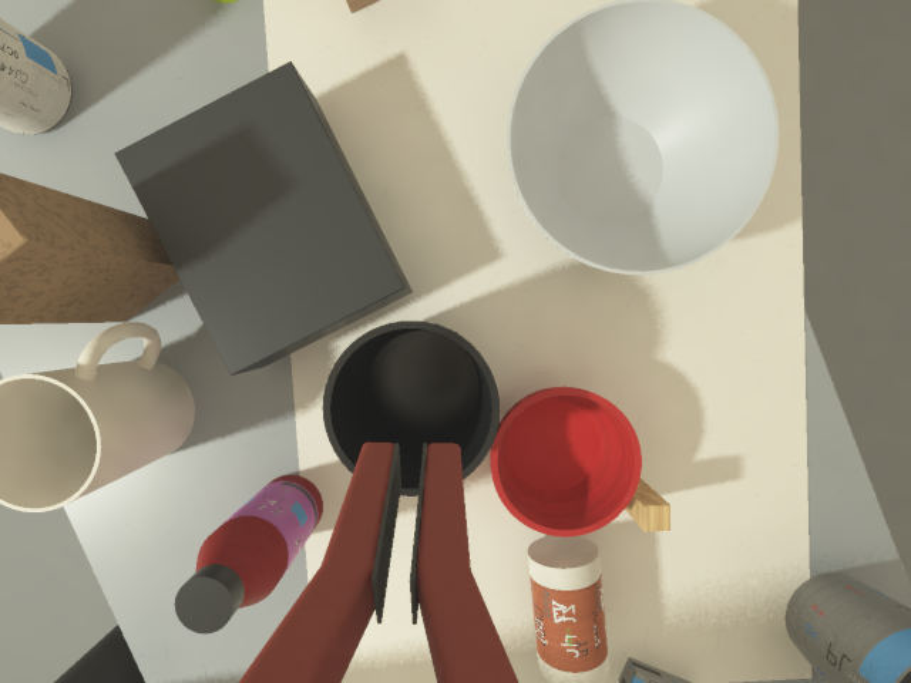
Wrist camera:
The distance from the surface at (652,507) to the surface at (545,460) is 82 millimetres.
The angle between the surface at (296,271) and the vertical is 90 degrees.
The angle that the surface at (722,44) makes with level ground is 77 degrees.
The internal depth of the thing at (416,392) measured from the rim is 93 millimetres.
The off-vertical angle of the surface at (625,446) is 8 degrees.
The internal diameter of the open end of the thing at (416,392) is 92 millimetres.
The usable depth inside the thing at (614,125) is 64 millimetres.
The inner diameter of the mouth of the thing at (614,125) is 159 millimetres.
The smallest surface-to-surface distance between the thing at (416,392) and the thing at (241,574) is 65 millimetres.
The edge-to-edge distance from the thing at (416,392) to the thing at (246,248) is 17 millimetres.
